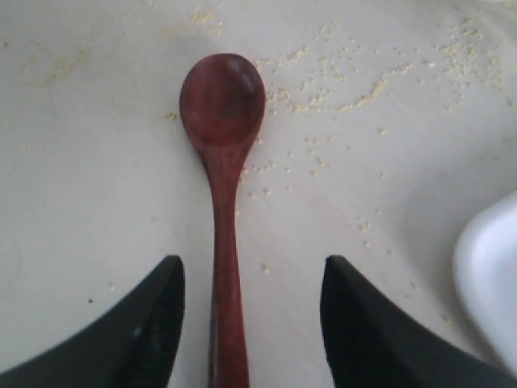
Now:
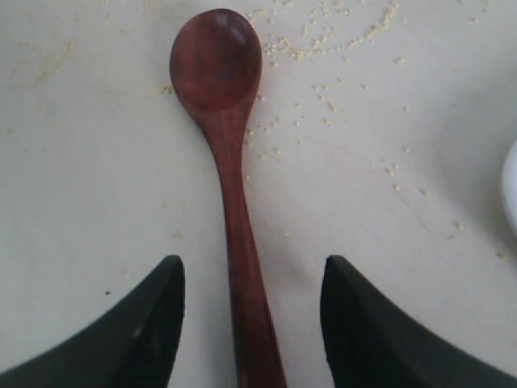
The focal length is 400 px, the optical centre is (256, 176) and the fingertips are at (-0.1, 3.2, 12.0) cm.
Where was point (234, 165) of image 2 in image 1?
[229, 199]
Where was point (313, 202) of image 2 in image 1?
[293, 245]
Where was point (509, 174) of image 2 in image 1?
[462, 248]
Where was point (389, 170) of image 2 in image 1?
[362, 227]
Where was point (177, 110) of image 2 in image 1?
[180, 138]
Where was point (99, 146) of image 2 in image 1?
[100, 157]
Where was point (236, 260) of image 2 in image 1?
[221, 287]
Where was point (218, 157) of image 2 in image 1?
[215, 189]
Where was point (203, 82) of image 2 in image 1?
[209, 117]
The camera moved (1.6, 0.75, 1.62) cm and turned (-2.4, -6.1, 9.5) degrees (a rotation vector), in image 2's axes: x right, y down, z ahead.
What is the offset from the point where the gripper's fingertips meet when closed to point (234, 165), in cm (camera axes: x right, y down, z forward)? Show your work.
Same point in image 1: (229, 199)
Lens distortion: small
Without the rotation = (229, 199) rotated by (2.4, 6.1, -9.5) degrees = (274, 183)
Shift in x = 274 - 234 = 40 px
Pixels from centre = 274 - 256 = 18 px
Depth = (focal length × move right - pixels from centre × move ahead) / shift = (400 × 1.6 - 18 × 1.62) / 40 = (640 - 29.16) / 40 = 610.84 / 40 = 15.3 cm
Right of the camera = (x - centre x) × depth / focal length = (234 - 256) × 15.3 / 400 = -0.8 cm
Down from the camera = (y - centre y) × depth / focal length = (165 - 176) × 15.3 / 400 = -0.4 cm
Offset = (right, down, depth) - fingertips = (-0.8, -0.4, 15.3) - (-0.1, 3.2, 12.0) = (-0.7, -3.6, 3.3) cm
Between the fingers? no
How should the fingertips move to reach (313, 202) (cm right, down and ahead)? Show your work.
Same point in image 1: (293, 245)
Lens distortion: small
Without the rotation = (293, 245) rotated by (2.4, 6.1, -9.5) degrees = (346, 218)
Shift in x = 346 - 313 = 33 px
Pixels from centre = 346 - 256 = 90 px
Depth = (focal length × move right - pixels from centre × move ahead) / shift = (400 × 1.6 - 90 × 1.62) / 33 = (640 - 145.8) / 33 = 494.2 / 33 = 15.0 cm
Right of the camera = (x - centre x) × depth / focal length = (313 - 256) × 15.0 / 400 = 2.1 cm
Down from the camera = (y - centre y) × depth / focal length = (202 - 176) × 15.0 / 400 = 1.0 cm
Offset = (right, down, depth) - fingertips = (2.1, 1.0, 15.0) - (-0.1, 3.2, 12.0) = (2.2, -2.2, 3.0) cm
Between the fingers? no
